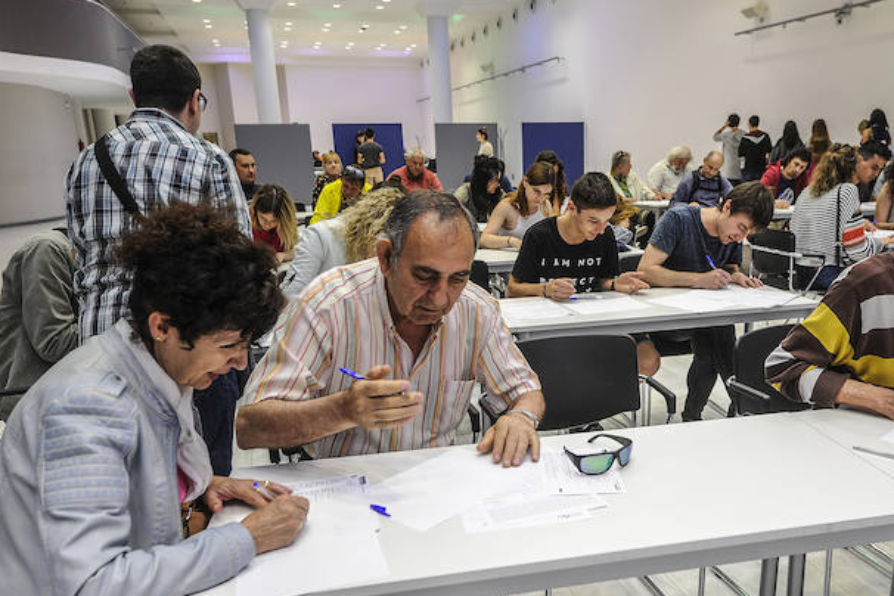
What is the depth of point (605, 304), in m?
3.428
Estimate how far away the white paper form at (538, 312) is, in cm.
334.8
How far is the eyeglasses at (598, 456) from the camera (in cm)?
160.7
